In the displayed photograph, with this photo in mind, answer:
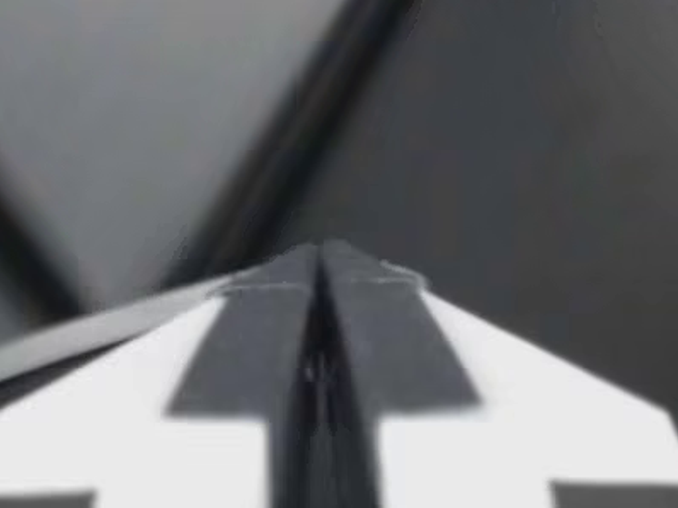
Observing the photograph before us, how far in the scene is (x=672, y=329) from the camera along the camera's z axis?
493 mm

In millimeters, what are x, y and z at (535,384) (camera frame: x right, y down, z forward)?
(14, 9, 76)

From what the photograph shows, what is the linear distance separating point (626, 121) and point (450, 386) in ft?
1.651

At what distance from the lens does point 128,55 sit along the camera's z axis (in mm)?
482

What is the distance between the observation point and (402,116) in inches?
23.26

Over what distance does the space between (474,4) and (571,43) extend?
0.204ft

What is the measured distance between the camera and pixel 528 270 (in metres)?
0.527

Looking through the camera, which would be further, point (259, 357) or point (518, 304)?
point (518, 304)

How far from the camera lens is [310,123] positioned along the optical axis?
1.962 feet

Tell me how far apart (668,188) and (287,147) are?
200 mm

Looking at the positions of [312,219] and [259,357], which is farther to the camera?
[312,219]

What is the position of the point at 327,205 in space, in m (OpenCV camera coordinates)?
(-0.006, -0.026, 0.577)

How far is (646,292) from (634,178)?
63 millimetres

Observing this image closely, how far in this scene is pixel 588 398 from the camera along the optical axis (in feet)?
0.242

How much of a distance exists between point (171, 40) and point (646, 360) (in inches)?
10.32

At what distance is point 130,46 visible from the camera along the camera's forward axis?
48.0 centimetres

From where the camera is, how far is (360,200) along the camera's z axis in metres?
0.574

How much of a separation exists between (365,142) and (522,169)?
0.088 m

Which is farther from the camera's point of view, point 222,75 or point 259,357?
point 222,75

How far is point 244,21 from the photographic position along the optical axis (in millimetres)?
554

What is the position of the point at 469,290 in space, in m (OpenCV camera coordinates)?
(0.063, 0.018, 0.531)
